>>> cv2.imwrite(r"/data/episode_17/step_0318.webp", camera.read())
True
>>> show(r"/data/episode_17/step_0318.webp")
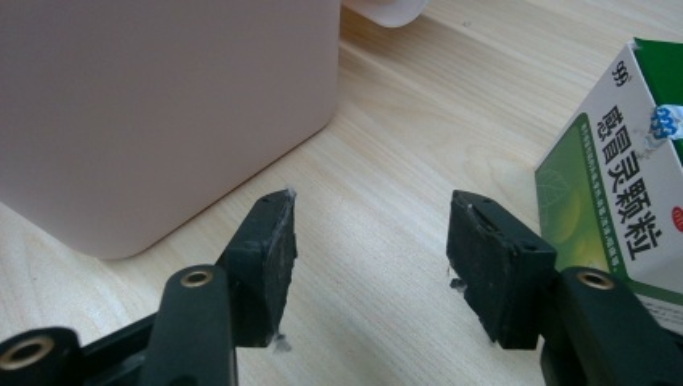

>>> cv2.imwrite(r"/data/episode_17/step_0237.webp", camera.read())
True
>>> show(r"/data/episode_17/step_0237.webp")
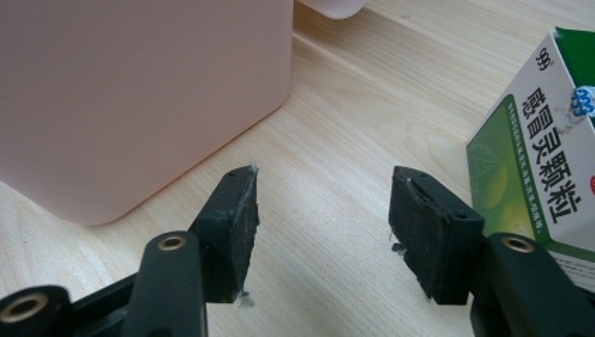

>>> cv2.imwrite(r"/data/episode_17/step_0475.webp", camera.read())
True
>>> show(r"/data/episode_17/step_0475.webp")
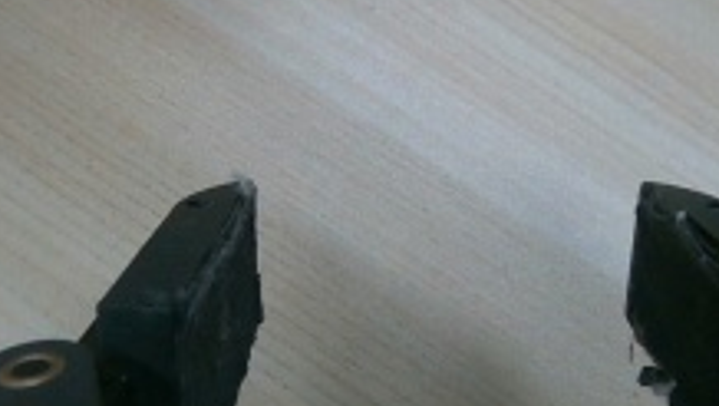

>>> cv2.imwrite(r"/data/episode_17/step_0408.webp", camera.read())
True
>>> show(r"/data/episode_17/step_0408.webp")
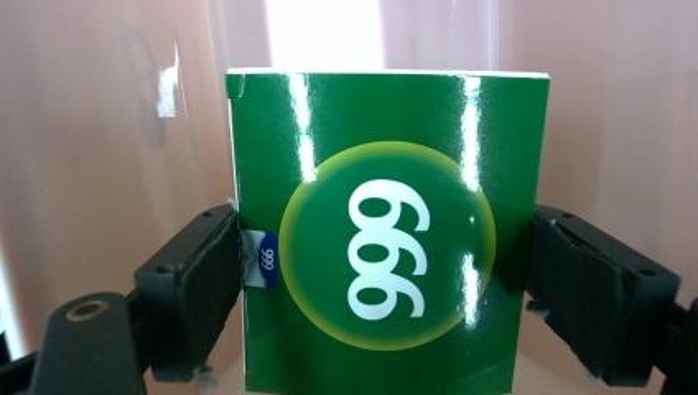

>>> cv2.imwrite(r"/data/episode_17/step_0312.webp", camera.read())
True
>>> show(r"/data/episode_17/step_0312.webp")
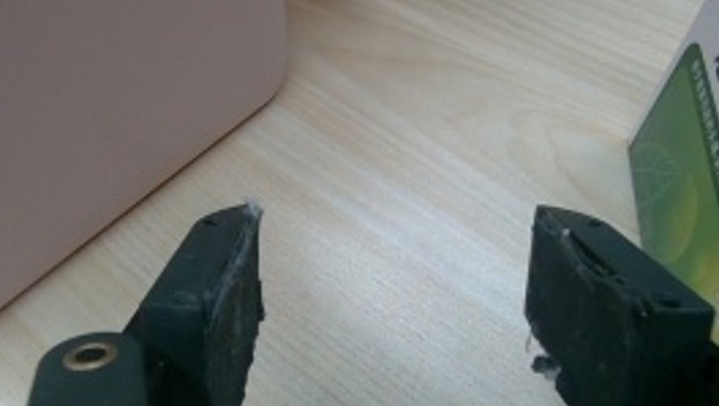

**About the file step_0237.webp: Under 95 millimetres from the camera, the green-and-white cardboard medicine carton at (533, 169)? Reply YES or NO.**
NO

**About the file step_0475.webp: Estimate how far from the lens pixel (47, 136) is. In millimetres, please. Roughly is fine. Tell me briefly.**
Estimated at 137 millimetres.

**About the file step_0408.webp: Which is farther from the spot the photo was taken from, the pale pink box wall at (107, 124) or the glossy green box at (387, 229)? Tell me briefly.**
That would be the pale pink box wall.

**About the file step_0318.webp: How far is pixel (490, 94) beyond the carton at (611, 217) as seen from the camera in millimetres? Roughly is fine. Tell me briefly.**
Pixel (490, 94) is 108 millimetres farther back.

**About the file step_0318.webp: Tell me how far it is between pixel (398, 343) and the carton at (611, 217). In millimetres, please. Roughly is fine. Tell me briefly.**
Close to 88 millimetres.

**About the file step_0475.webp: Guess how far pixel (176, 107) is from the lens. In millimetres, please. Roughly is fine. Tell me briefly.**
That's 140 millimetres.

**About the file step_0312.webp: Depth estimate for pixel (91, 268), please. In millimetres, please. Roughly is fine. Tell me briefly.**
It's about 164 millimetres away.

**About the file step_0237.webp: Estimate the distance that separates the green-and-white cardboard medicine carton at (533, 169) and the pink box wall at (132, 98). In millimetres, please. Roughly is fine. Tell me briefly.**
It's about 160 millimetres.

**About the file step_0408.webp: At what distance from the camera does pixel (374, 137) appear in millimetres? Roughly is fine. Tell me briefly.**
It's roughly 80 millimetres from the lens.

